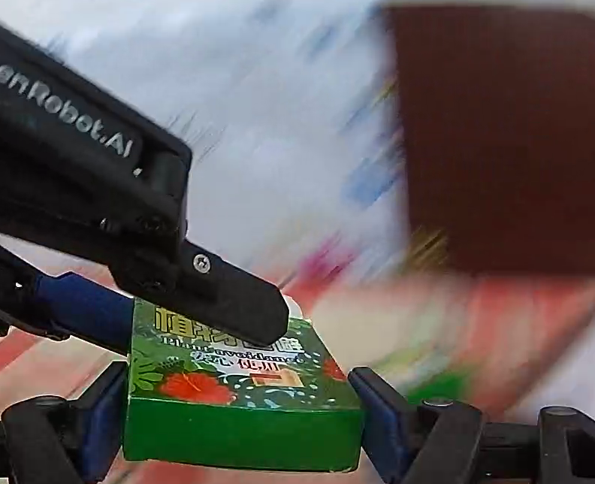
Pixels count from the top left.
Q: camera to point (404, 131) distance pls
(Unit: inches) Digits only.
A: 16.8
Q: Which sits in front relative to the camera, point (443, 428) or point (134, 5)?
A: point (443, 428)
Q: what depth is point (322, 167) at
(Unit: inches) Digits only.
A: 17.8
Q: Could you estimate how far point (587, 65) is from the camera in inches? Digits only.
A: 14.7
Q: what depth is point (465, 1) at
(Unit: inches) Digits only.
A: 15.4
